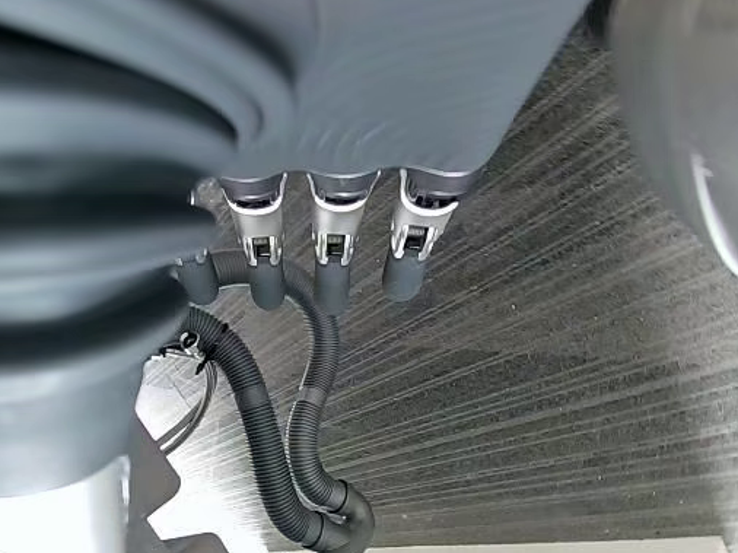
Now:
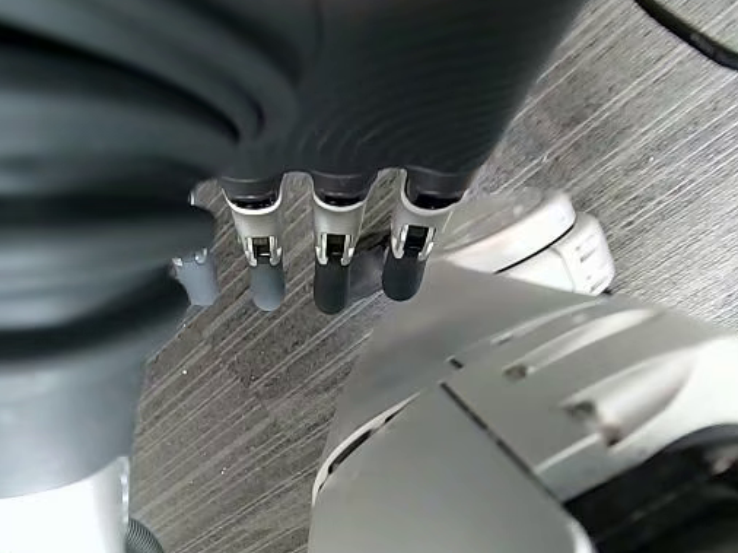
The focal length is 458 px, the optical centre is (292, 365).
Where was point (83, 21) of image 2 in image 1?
on the gripper
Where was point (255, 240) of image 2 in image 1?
on the gripper
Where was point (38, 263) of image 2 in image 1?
on the gripper
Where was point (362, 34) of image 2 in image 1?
on the gripper
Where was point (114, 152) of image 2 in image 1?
on the gripper
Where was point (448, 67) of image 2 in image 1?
on the gripper
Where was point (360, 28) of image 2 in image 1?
on the gripper
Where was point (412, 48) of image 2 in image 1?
on the gripper
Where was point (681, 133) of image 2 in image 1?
out of view
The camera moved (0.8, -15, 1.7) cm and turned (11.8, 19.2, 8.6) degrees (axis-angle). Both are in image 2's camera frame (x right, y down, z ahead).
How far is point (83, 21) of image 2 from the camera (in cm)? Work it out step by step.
Match in image 1: it moves with the camera, so can't triangulate
Estimated depth: about 4.0 cm
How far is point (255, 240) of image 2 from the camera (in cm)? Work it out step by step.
Match in image 1: it moves with the camera, so can't triangulate
Estimated depth: about 15.3 cm
